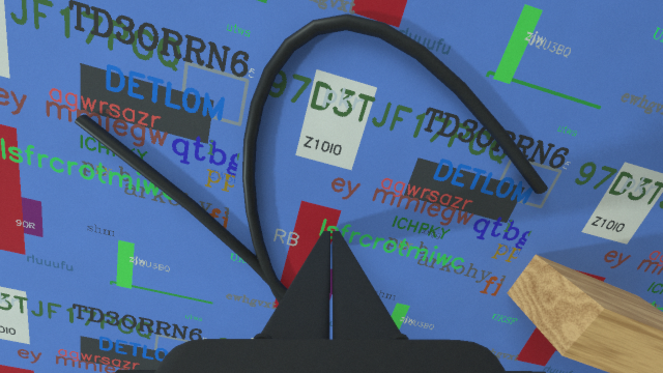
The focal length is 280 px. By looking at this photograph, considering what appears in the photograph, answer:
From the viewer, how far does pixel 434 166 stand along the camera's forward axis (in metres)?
0.151

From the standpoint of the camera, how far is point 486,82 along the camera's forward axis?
0.451 feet

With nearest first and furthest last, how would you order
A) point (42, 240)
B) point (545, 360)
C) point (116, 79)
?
point (116, 79) → point (42, 240) → point (545, 360)

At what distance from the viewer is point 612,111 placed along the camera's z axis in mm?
143

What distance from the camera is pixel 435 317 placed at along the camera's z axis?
7.20 inches

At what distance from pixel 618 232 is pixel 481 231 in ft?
0.266

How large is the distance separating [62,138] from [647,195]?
0.315 m

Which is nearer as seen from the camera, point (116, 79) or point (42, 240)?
point (116, 79)

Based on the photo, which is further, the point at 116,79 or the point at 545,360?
the point at 545,360

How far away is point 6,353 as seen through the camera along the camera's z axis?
7.44 inches

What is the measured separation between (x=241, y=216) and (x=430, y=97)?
0.387 feet

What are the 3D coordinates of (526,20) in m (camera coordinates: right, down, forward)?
(0.089, -0.076, 0.129)

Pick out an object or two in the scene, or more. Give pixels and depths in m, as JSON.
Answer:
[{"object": "block", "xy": [591, 318], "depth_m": 0.130}]

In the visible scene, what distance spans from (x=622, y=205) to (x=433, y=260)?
10.8 centimetres

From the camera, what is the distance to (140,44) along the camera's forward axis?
131 mm

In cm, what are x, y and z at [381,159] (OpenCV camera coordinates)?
(2.7, -1.5, 14.9)

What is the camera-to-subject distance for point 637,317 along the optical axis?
0.441 feet

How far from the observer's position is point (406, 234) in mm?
164
